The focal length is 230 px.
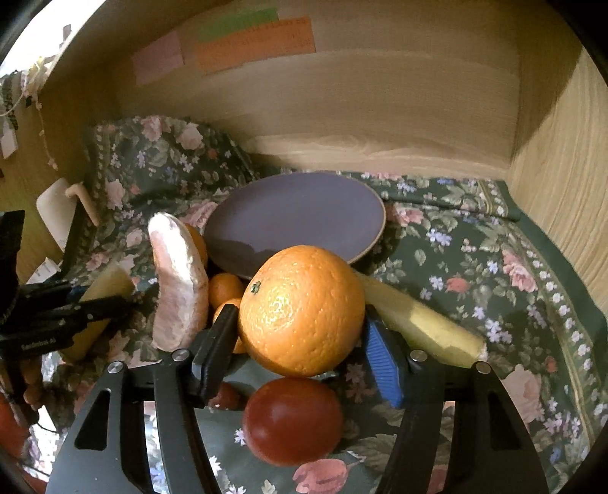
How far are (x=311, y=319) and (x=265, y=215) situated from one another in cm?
20.0

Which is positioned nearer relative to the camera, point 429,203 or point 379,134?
point 429,203

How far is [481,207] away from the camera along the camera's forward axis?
23.6 cm

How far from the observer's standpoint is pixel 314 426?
7.8 centimetres

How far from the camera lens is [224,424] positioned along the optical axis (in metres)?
0.11

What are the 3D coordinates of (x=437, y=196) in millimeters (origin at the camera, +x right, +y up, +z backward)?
(184, 73, -266)

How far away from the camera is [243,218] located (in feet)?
0.88

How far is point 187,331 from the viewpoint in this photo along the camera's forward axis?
14.3cm

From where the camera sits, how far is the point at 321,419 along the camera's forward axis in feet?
0.27

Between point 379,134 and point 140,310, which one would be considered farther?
point 379,134

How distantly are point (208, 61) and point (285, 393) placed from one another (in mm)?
450

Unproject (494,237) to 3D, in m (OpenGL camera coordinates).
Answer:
(0.228, 0.017, -0.201)

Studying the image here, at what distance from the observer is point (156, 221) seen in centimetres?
15.8

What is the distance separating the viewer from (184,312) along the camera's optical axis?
146 millimetres

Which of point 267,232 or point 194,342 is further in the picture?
point 267,232

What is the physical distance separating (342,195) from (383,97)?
168 mm

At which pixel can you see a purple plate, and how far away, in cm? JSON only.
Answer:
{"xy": [304, 212], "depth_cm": 26.5}

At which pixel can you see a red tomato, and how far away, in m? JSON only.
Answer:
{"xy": [291, 419], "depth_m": 0.079}

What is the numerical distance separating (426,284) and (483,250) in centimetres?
9.3
